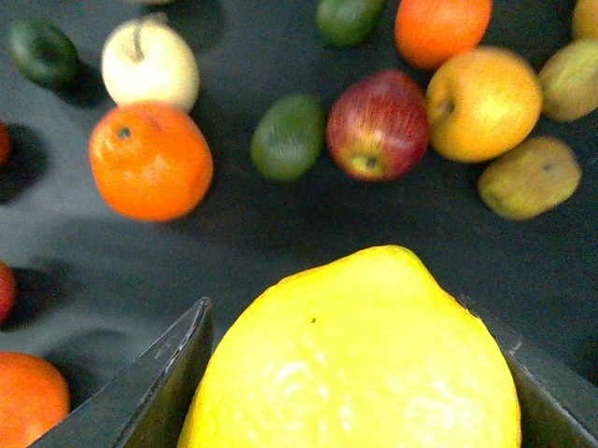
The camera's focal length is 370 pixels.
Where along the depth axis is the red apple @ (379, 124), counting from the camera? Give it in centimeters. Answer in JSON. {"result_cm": 28.1}
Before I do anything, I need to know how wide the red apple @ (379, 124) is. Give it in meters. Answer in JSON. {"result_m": 0.079}
